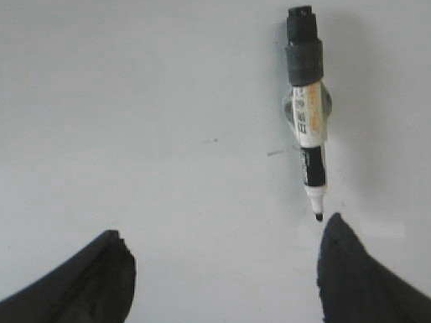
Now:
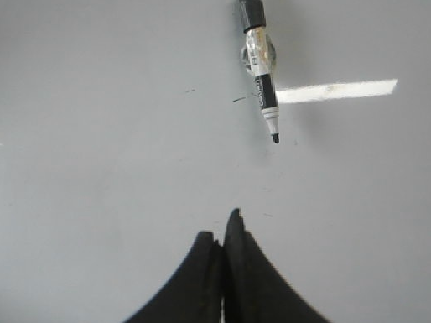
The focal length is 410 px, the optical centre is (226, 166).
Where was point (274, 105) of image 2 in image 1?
[322, 183]
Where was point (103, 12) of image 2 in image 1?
[90, 34]
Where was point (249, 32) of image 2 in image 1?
[298, 89]
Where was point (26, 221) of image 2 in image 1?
[31, 263]
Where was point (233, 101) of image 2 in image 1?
[268, 154]
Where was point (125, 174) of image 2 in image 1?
[136, 225]
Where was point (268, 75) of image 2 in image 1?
[319, 147]
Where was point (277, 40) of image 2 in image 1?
[335, 79]
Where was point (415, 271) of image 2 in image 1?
out of view
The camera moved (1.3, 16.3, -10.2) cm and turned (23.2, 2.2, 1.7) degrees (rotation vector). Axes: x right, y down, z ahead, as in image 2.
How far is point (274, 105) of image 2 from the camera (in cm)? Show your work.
Same point in image 1: (322, 183)
Lens distortion: small
Without the rotation = (322, 183) rotated by (-23.2, -2.2, -1.7) degrees = (318, 358)
Shift in y = 358 - 105 = 253 px
Pixels from centre = 358 - 166 = 192 px
Depth = (focal length × move down - pixels from centre × move ahead) / shift = (410 × 16.3 - 192 × (-10.2)) / 253 = (6683 - (-1958.4)) / 253 = 8641.4 / 253 = 34.2 cm
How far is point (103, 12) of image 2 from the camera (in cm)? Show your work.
Same point in image 1: (90, 34)
Lens distortion: small
Without the rotation = (90, 34) rotated by (-23.2, -2.2, -1.7) degrees = (77, 208)
Shift in y = 208 - 12 = 196 px
Pixels from centre = 208 - 166 = 42 px
Depth = (focal length × move down - pixels from centre × move ahead) / shift = (410 × 16.3 - 42 × (-10.2)) / 196 = (6683 - (-428.4)) / 196 = 7111.4 / 196 = 36.3 cm
